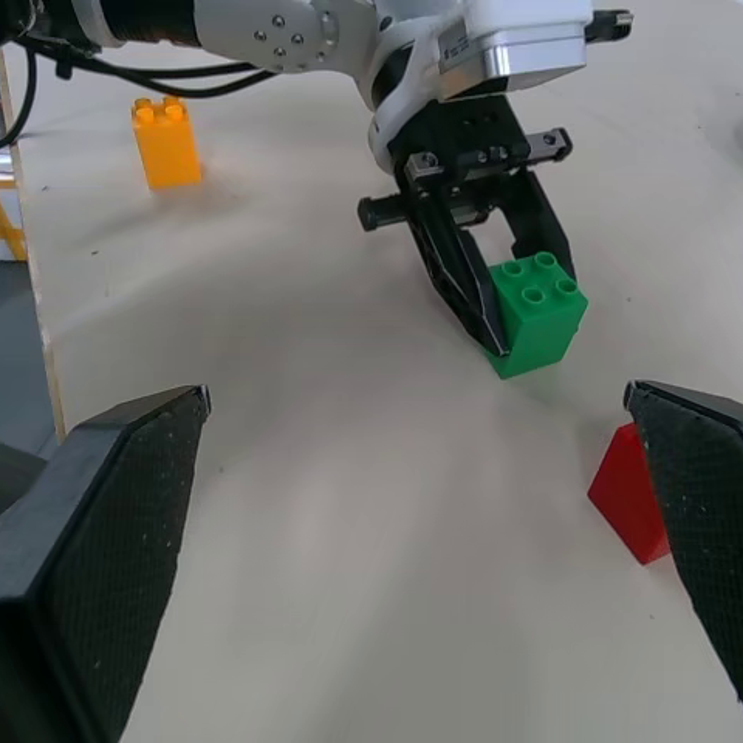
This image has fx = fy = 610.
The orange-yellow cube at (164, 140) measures 1.2 inches across.
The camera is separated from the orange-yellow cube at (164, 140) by 13.3 inches.
